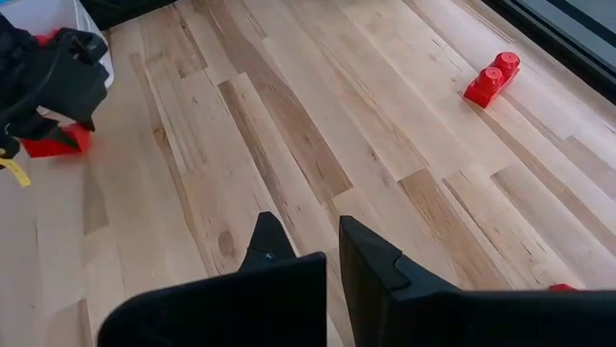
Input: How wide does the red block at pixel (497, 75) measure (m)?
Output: Side to side, the width of the red block at pixel (497, 75) is about 0.032 meters.
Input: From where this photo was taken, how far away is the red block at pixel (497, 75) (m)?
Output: The red block at pixel (497, 75) lies at roughly 0.357 meters from the camera.
